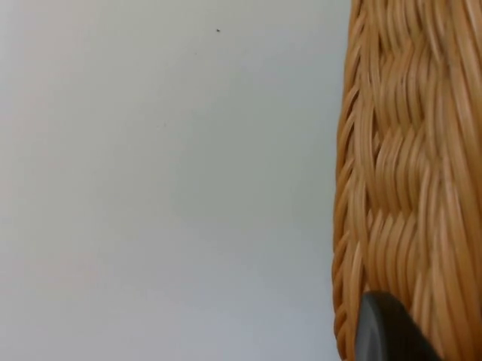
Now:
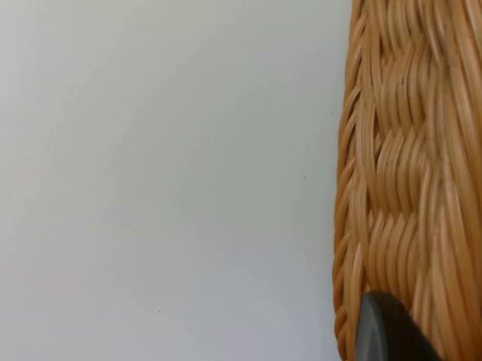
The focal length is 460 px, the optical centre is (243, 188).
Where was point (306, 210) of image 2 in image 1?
[163, 169]
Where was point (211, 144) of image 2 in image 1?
[40, 94]
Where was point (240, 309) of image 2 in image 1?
[81, 279]
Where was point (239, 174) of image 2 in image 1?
[78, 129]
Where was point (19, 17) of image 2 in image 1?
out of view
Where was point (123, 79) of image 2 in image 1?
out of view
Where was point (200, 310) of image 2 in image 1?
[30, 282]
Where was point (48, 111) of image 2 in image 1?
out of view
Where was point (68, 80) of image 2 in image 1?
out of view
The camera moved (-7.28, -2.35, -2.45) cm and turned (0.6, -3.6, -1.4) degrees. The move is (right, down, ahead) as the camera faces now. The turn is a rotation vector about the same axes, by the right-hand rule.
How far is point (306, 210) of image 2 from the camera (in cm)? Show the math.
In image 1: (163, 169)
Lens distortion: small
With the camera's turn undone = (163, 169) rotated by (-0.6, 3.6, 1.4) degrees = (193, 172)
Disparity in x = 193 − 306 = -113 px
Pixels from centre = 193 − 243 = -50 px
Depth = (focal length × move right − pixels from centre × move ahead) ÷ disparity = (460 × (-7.28) − (-50) × (-2.45)) ÷ (-113) = (-3348.8 − 122.5) ÷ (-113) = -3471.3 ÷ (-113) = 30.7 cm
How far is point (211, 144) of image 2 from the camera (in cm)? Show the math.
In image 1: (40, 94)
Lens distortion: small
With the camera's turn undone = (40, 94) rotated by (-0.6, 3.6, 1.4) degrees = (76, 97)
Disparity in x = 76 − 211 = -135 px
Pixels from centre = 76 − 243 = -167 px
Depth = (focal length × move right − pixels from centre × move ahead) ÷ disparity = (460 × (-7.28) − (-167) × (-2.45)) ÷ (-135) = (-3348.8 − 409.15) ÷ (-135) = -3757.95 ÷ (-135) = 27.8 cm
